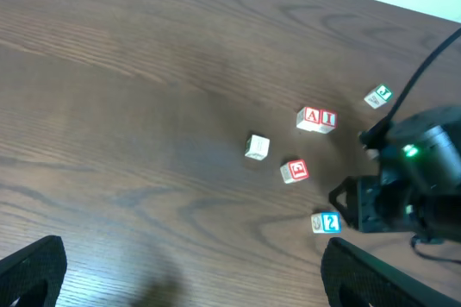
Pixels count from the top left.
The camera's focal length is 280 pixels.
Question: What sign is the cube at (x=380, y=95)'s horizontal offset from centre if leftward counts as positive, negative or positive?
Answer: Negative

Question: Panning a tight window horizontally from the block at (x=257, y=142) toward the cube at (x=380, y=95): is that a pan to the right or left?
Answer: Right

